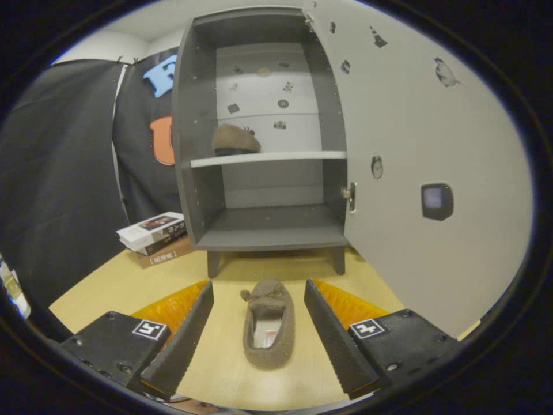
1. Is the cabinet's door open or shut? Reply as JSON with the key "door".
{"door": "open"}
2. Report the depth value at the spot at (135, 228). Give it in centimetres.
47.4 cm
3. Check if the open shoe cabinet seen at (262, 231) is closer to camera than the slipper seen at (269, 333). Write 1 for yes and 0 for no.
0
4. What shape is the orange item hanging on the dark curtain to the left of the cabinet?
Like a letter U
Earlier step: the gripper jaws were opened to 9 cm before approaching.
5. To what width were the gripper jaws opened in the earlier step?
The gripper jaws were opened to 9 cm.
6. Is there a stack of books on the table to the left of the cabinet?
Yes, books are stacked on the table to the left of the cabinet.
